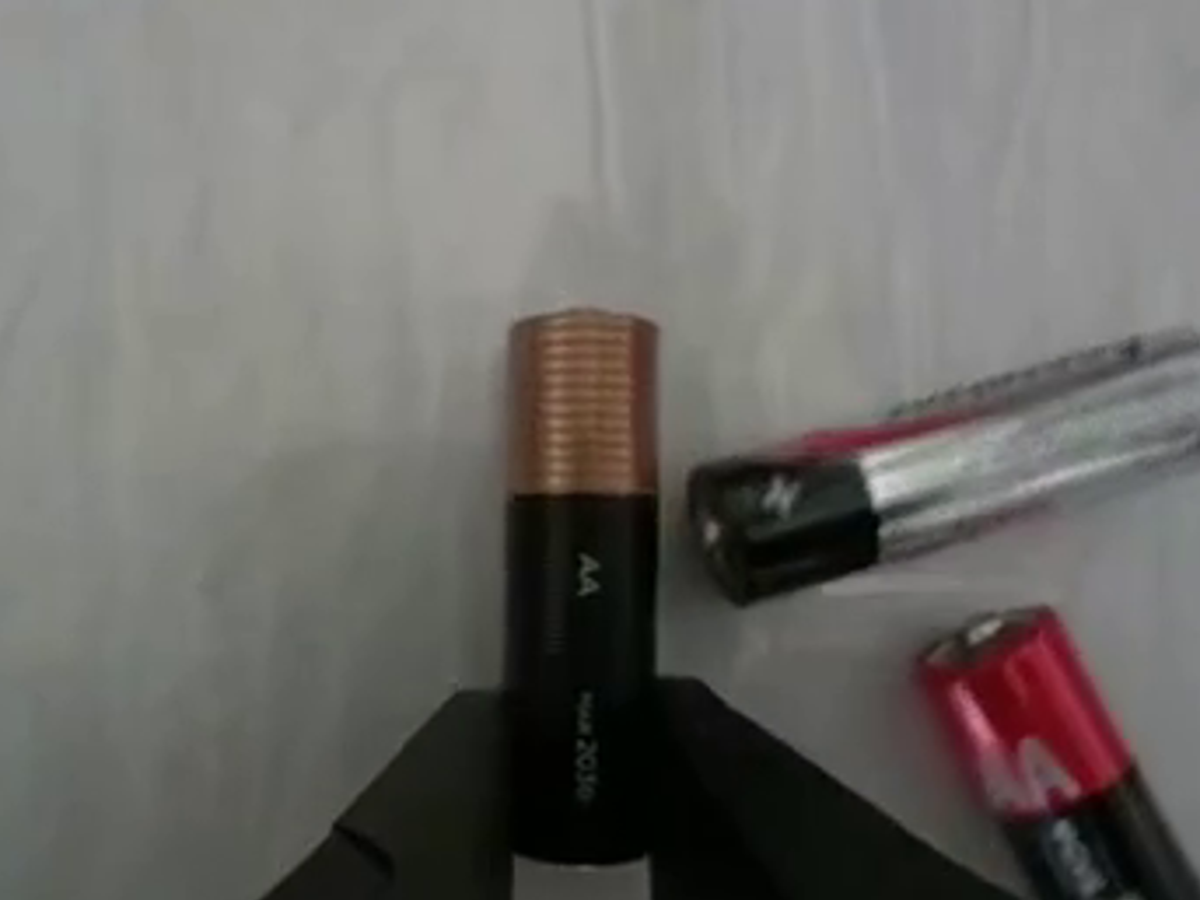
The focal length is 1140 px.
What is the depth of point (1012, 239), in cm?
11.6
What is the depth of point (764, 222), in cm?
11.4
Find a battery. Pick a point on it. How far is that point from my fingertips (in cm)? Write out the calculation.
Where the fingertips would meet: pixel (571, 737), depth: about 11.0 cm
Battery: pixel (1005, 684), depth: about 10.0 cm
Forward = object depth - fingertip depth = 10.0 - 11.0 = -1.0 cm
Right of the fingertips: about 3.8 cm
Down from the fingertips: about -0.6 cm
Distance = sqrt(forward^2 + right^2 + down^2) = sqrt((-1.0)^2 + 3.8^2 + (-0.6)^2) = 4.0 cm
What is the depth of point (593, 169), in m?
0.113
